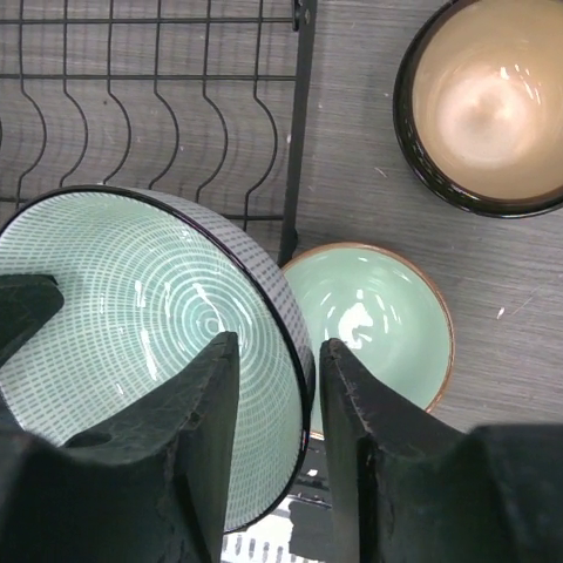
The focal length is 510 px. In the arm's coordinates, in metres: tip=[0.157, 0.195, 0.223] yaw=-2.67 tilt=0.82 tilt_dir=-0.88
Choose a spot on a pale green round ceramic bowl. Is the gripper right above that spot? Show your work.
Pale green round ceramic bowl: at (372, 304)
Going straight down, the gripper lands at: (281, 346)
Error right in the picture ≈ 0.017 m
Error up in the picture ≈ -0.006 m, after correcting for the viewing angle (in raw pixels, the point is above the landing spot)
Picture right, in the arm's axes = (cos(yaw), sin(yaw)) = (cos(-2.67), sin(-2.67)) = (-0.891, -0.454)
Picture up, in the arm's axes = (-sin(yaw), cos(yaw)) = (0.454, -0.891)
Move = error right · picture right + error up · picture up = 0.017 · (-0.891, -0.454) + (-0.006) · (0.454, -0.891) = (-0.018, -0.002) m
New position = tip + move = (0.157, 0.195) + (-0.018, -0.002) = (0.139, 0.193) m
Distance to move = √((-0.018)² + (-0.002)²) = 0.018 m
Lined up (within 0.02 m)? 0.018 < 0.02, so yes
